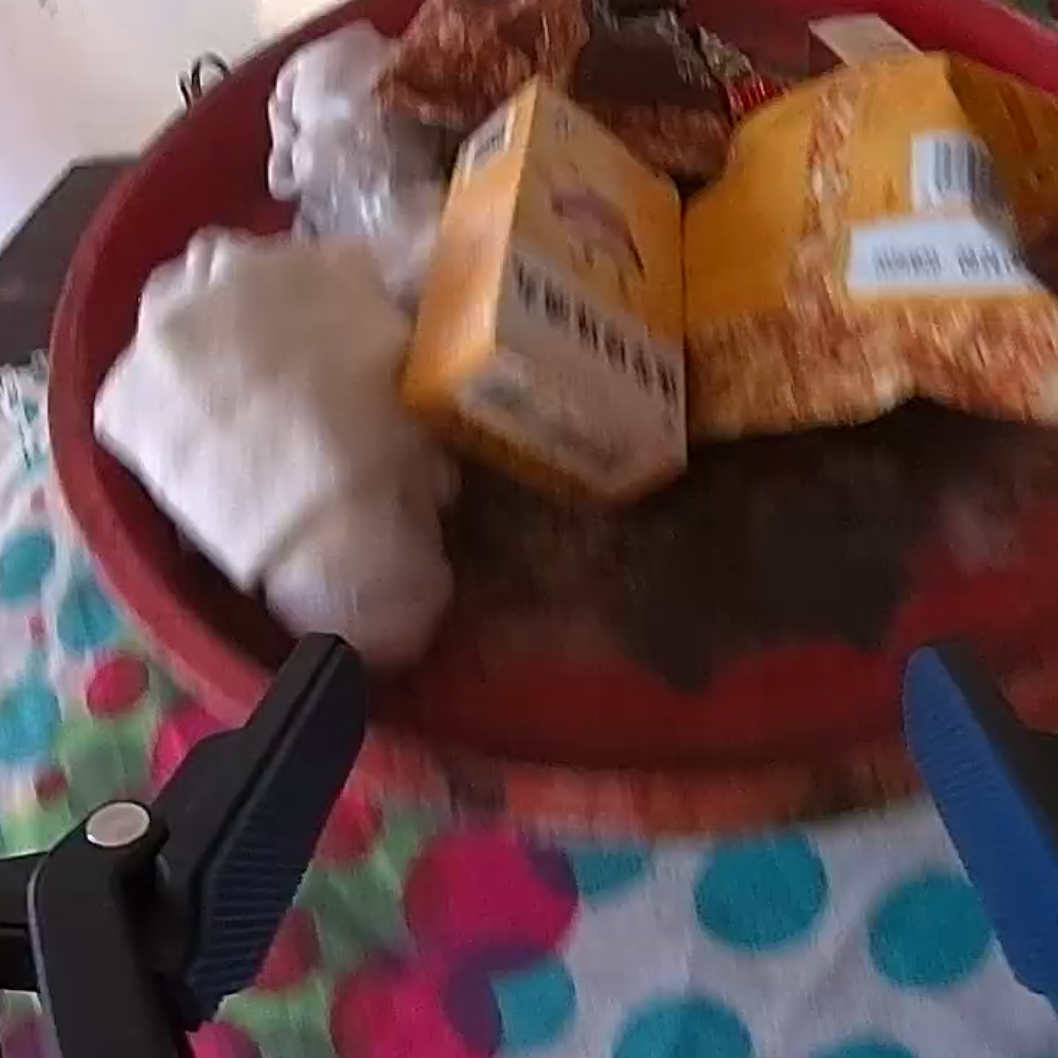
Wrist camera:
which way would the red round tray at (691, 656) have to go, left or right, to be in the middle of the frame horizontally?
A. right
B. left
B. left
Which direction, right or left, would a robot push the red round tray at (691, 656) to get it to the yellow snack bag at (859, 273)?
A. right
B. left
A. right
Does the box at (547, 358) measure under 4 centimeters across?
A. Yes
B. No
B. No
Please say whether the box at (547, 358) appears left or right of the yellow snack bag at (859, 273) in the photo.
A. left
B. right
A. left
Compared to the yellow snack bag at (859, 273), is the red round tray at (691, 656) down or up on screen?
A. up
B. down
B. down
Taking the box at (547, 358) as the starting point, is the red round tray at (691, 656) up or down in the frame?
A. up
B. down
B. down
